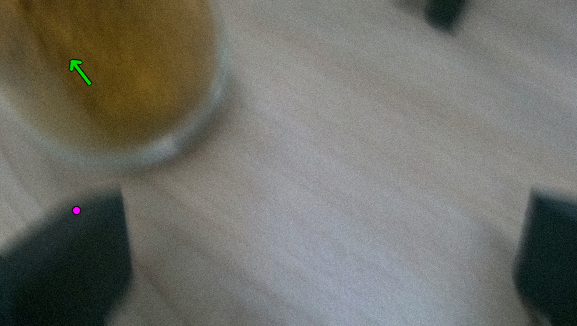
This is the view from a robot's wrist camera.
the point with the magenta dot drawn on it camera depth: 8.0 cm
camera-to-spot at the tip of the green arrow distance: 9.7 cm
